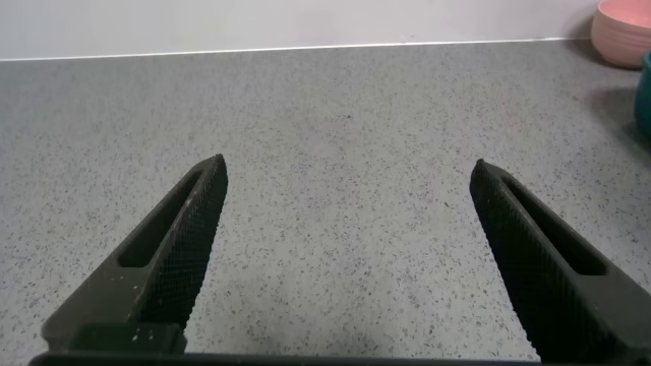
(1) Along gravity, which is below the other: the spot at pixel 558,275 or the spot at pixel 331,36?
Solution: It's the spot at pixel 331,36.
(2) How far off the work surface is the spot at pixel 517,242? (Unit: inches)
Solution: Its height is 7.7in.
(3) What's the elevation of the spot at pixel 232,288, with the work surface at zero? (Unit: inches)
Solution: Its height is 0.0in.
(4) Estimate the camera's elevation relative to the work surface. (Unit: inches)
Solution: It's 10.9in up.
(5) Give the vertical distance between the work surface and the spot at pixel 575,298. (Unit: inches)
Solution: Its height is 8.1in.
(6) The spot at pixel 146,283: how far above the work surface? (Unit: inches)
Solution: Its height is 8.3in.
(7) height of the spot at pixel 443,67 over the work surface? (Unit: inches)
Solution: Its height is 0.0in.
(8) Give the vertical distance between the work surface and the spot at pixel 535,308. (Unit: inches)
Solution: It's 7.5in up.
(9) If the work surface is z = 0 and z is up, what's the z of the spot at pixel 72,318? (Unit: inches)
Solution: Its height is 8.4in.
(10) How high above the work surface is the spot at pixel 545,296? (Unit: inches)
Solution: Its height is 7.8in.
